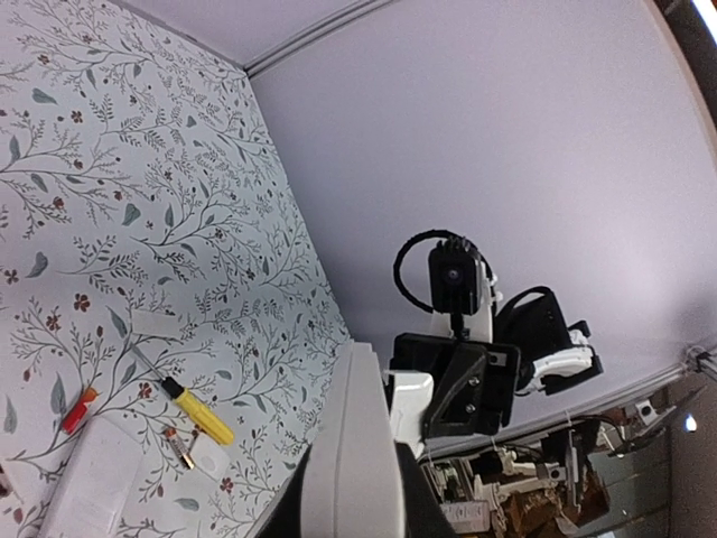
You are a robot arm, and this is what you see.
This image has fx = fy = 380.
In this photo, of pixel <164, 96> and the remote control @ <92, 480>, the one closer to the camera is the remote control @ <92, 480>.
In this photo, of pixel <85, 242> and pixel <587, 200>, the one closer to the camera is pixel <85, 242>.
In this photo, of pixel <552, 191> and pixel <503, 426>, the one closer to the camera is pixel <503, 426>.
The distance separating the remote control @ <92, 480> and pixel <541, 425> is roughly eighty-four centimetres.
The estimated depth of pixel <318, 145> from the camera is eighty-one centimetres.
